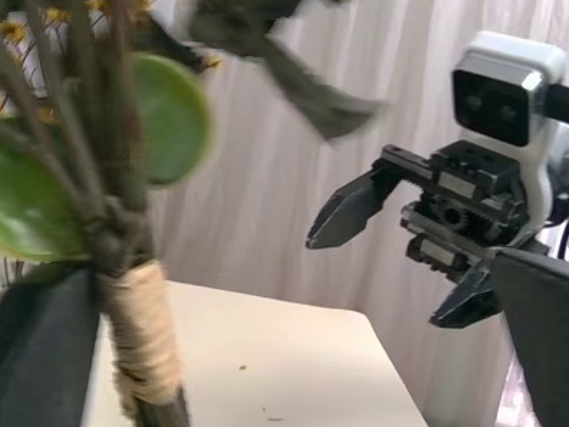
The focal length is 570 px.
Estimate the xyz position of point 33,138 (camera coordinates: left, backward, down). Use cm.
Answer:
(4.3, -9.4, -1.3)

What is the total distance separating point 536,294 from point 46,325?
0.238 feet

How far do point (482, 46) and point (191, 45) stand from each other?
18.8cm

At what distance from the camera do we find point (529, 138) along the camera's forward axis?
0.27 meters

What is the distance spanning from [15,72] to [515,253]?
0.09 metres

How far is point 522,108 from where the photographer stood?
26.6cm

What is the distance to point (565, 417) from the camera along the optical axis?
8.2cm

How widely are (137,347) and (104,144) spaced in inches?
1.49

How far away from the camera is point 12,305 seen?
0.07 metres

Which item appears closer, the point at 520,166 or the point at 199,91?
the point at 199,91

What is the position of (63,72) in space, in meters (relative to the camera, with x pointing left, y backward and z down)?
(0.036, -0.092, -0.023)

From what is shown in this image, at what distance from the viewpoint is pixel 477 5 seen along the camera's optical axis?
1391 millimetres

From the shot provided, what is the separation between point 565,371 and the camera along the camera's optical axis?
8.2 centimetres

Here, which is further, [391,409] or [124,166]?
[391,409]

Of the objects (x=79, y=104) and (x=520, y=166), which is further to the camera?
(x=520, y=166)

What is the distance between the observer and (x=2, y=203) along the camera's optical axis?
9.8 centimetres

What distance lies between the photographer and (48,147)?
0.308 feet

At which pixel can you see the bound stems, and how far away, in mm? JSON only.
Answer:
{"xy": [140, 352], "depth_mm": 104}
